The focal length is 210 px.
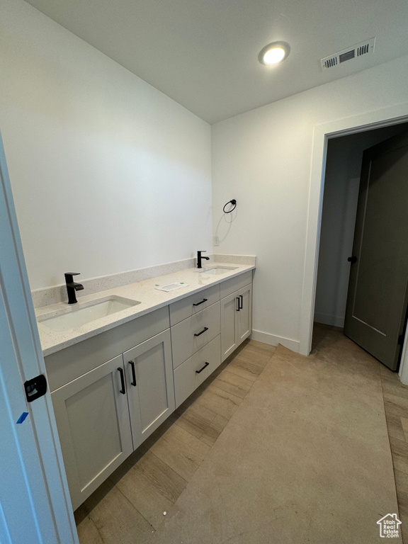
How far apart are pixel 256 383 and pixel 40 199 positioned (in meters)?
2.07

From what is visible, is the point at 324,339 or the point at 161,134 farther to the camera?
the point at 324,339

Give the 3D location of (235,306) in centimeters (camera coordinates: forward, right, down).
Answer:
(211, 32, 34)

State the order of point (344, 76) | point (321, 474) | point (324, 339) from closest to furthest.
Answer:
point (321, 474) → point (344, 76) → point (324, 339)

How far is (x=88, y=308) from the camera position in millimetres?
1327

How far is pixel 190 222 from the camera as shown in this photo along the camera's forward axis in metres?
2.28

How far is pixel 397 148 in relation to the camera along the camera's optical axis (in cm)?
178

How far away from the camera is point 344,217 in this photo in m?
2.62

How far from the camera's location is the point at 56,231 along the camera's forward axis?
1.28 m

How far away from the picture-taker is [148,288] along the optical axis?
5.18 feet

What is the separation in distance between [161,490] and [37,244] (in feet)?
4.94

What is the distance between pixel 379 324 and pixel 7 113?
10.3 feet

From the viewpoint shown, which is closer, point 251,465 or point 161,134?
point 251,465

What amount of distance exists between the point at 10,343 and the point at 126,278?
1206 millimetres

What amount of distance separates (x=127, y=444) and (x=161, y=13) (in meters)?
2.36

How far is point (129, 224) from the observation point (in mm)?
1680

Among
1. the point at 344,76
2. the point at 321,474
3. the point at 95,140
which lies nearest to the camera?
the point at 321,474

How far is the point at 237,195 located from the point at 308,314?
1.48m

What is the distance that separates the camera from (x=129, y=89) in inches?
62.5

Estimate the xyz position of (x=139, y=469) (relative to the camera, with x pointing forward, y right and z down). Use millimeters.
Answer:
(1210, -372, 1134)

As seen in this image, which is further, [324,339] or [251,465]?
[324,339]

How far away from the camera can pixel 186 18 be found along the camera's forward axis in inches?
46.9

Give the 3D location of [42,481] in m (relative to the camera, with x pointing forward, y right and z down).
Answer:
(0.58, -0.45, 0.58)
